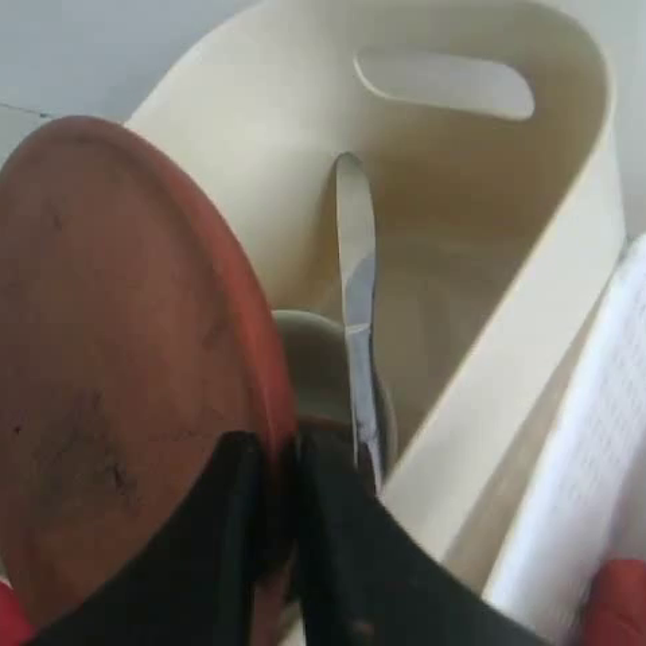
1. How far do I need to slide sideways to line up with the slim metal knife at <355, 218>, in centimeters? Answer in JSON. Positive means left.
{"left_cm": -3.7}
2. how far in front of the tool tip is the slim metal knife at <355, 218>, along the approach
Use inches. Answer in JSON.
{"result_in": 7.3}
